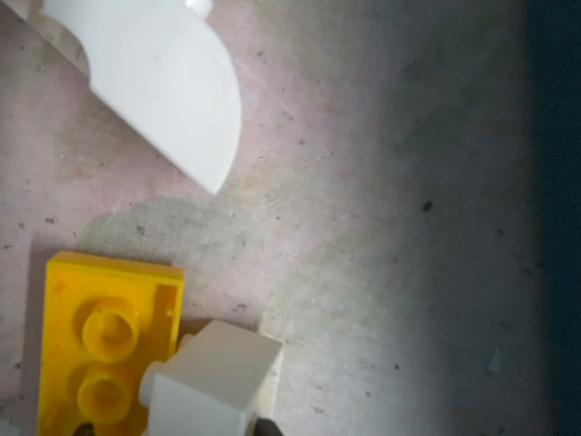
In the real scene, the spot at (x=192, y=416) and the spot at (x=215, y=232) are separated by 4.1 cm, point to point.
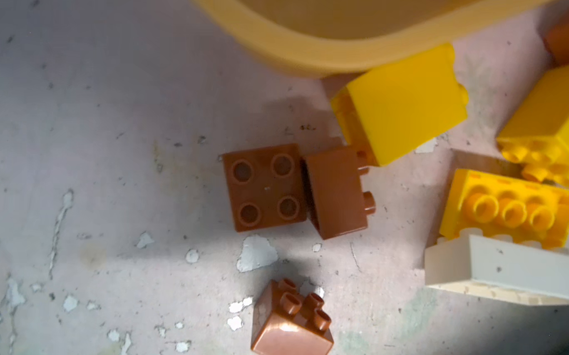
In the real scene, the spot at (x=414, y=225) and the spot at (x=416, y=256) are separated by 1.6 cm, point to point.
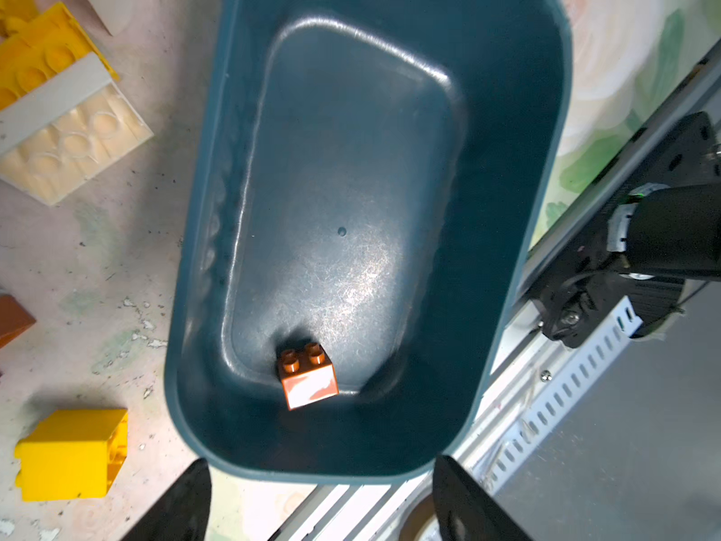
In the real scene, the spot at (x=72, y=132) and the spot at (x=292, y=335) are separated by 14.5 cm, point to point.
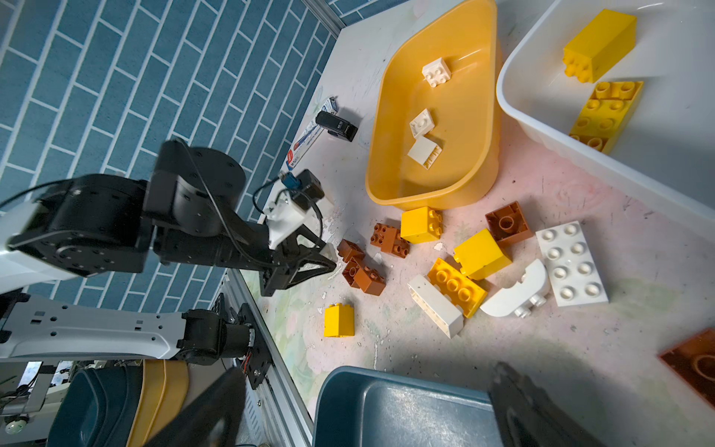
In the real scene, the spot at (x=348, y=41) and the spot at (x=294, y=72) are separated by 17.6 cm, point to point.
